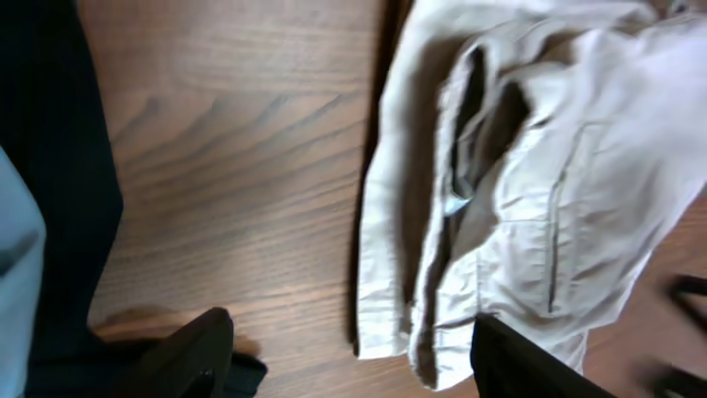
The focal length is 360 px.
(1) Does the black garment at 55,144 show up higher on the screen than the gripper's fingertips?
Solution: yes
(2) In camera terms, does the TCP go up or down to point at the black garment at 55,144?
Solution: up
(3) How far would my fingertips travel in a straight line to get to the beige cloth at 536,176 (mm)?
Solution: 195 millimeters
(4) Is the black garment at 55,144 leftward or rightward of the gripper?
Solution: left
